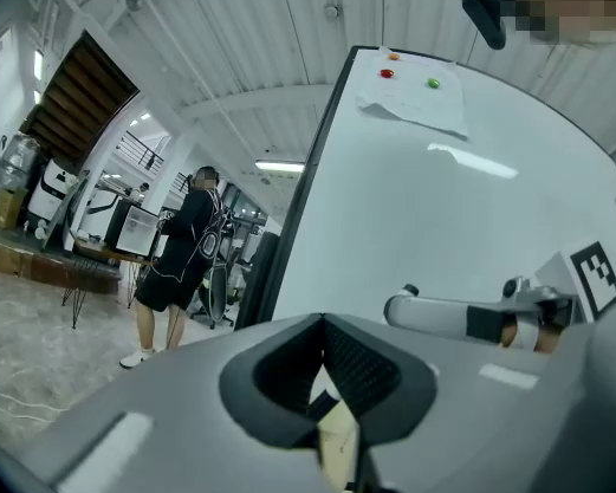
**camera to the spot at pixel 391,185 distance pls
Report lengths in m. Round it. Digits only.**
0.2

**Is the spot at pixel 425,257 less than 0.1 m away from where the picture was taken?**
nope

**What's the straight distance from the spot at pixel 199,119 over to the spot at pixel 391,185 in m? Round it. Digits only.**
3.1

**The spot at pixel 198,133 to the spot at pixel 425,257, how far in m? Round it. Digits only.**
3.2

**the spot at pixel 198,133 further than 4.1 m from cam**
nope

